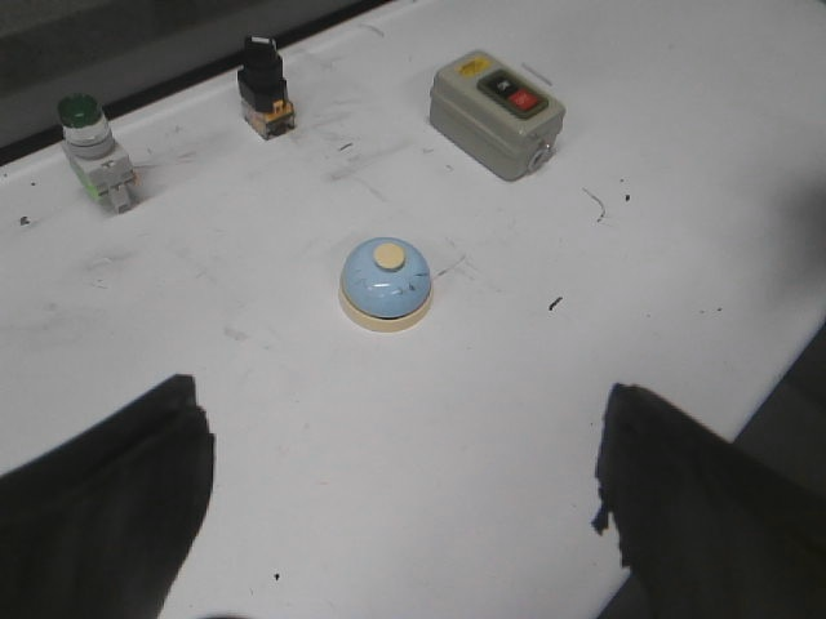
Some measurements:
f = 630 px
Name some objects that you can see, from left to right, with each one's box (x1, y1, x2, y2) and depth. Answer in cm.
blue dome button: [339, 237, 431, 331], 39.6 cm
gray switch box: [430, 50, 565, 181], 47.4 cm

